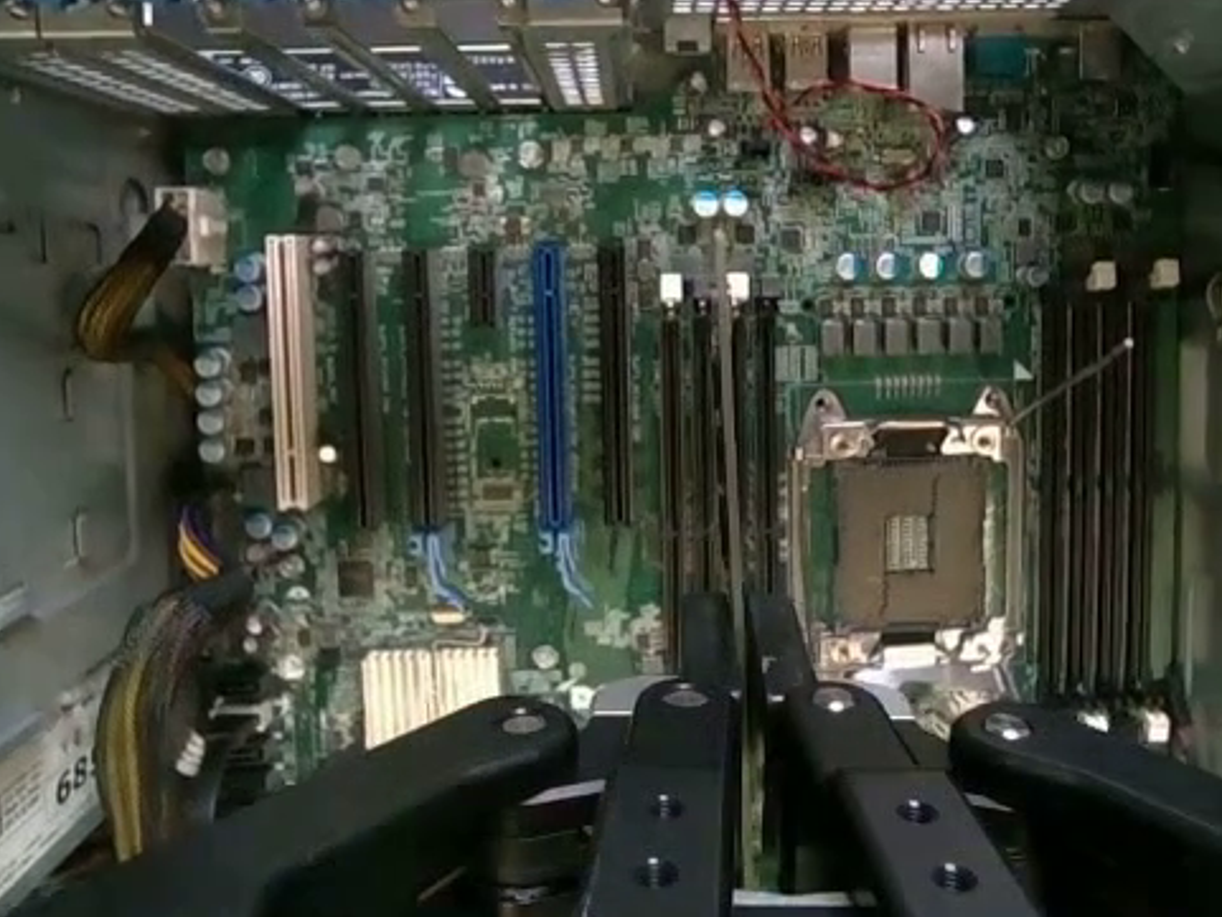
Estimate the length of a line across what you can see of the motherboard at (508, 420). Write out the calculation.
Physical span ≈ 27.5 cm
Edge pixels: (202, 458), (1042, 356)
Apparent span = sqrt((1042 - 202)^2 + (458 - 356)^2) = 846 px
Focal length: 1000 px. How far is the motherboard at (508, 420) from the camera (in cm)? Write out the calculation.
Distance = focal length * physical span / apparent span = 1000 * 27.5 / 846 = 32.5 cm
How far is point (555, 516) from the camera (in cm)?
32.2
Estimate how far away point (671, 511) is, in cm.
32.8
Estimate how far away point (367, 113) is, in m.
0.32
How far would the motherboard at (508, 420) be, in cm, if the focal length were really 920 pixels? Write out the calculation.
Distance = focal length * physical span / apparent span = 920 * 27.5 / 846 = 29.9 cm
